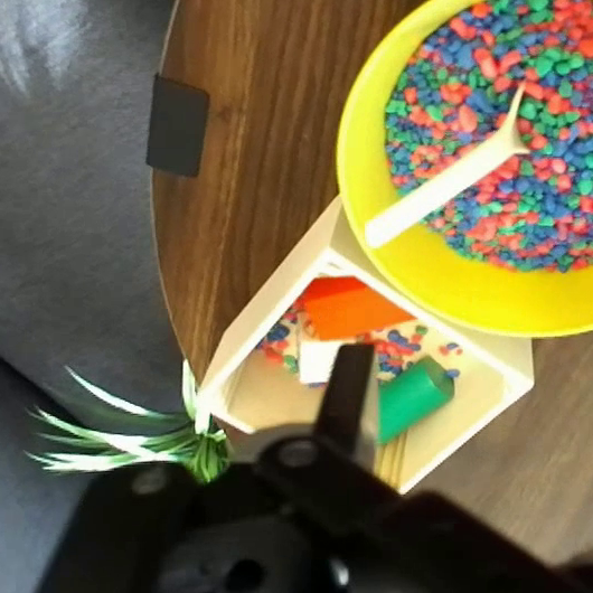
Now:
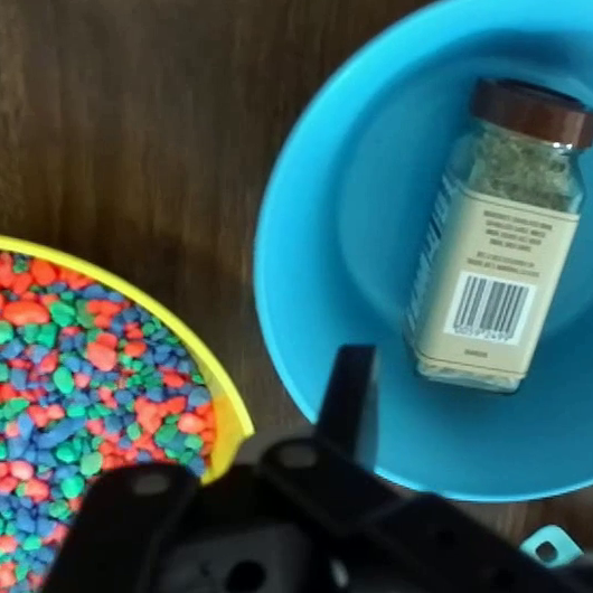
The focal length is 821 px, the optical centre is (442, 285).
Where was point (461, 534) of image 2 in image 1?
on the gripper
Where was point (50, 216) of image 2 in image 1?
out of view
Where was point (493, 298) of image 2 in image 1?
out of view
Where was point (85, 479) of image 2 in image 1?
out of view
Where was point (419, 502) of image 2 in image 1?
on the gripper
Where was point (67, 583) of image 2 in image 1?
on the gripper
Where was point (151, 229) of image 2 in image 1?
out of view
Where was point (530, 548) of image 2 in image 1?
out of view
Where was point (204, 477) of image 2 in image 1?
out of view
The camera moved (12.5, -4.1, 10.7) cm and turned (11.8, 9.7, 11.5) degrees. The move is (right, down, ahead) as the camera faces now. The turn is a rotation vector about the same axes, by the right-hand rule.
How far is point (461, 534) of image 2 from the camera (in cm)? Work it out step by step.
Same point in image 1: it moves with the camera, so can't triangulate
Depth: about 9.1 cm
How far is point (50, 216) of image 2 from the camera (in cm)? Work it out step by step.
Same point in image 1: out of view, so can't triangulate
Depth: about 29.2 cm
